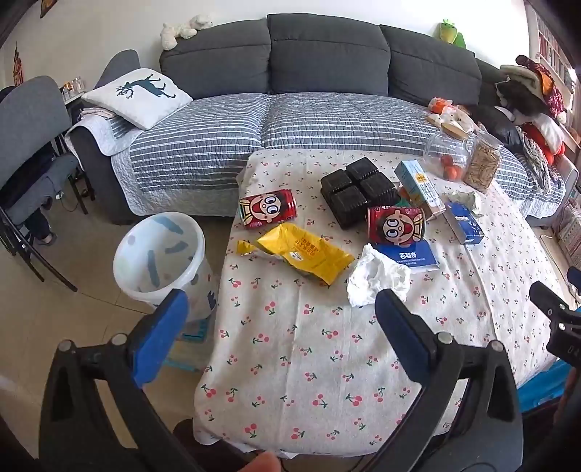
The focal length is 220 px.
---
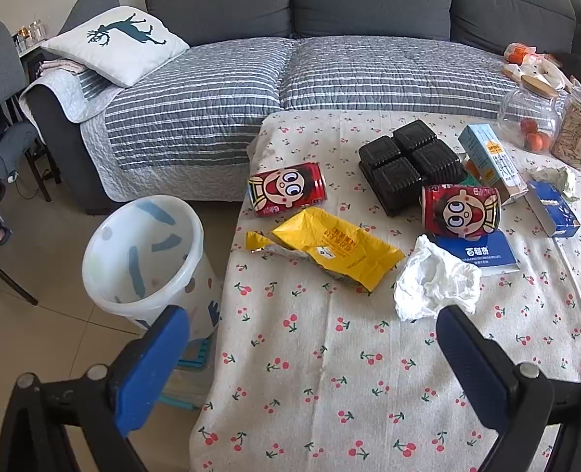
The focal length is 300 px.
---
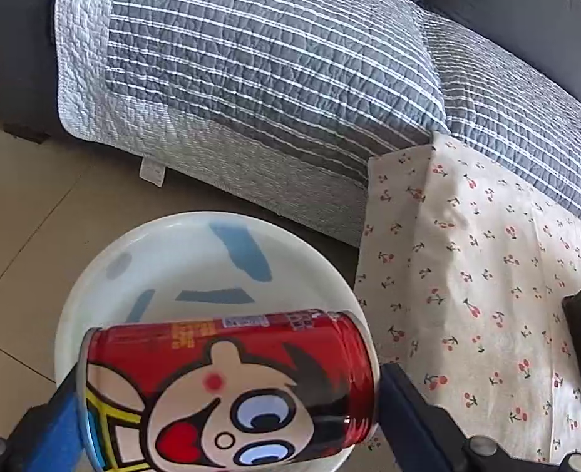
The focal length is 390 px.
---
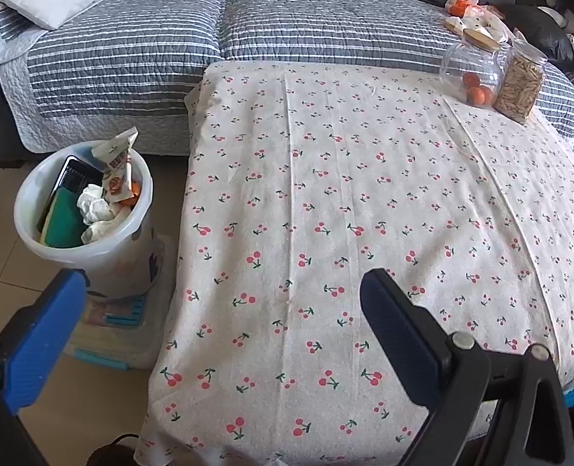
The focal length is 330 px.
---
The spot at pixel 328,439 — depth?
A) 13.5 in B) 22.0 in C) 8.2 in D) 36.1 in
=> C
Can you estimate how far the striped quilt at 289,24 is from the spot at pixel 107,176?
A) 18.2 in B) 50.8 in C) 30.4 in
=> A
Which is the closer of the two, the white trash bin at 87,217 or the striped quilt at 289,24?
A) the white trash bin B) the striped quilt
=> A
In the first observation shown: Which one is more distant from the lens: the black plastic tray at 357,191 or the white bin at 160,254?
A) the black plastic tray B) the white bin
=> B
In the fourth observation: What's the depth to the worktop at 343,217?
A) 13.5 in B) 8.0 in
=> A
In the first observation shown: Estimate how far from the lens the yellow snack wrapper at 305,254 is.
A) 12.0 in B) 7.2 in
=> A
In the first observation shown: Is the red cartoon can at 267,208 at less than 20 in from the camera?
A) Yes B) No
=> A
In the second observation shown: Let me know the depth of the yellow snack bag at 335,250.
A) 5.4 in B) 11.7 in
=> B
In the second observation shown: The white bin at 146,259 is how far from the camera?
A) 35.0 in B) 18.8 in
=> B
